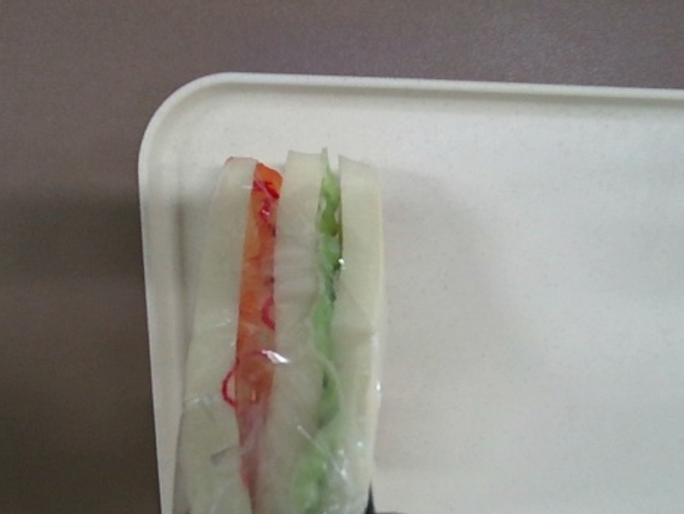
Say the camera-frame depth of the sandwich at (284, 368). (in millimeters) 127
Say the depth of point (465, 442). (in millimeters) 225
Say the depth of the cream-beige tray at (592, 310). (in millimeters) 215
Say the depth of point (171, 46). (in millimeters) 205
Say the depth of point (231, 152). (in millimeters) 209
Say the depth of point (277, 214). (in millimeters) 147
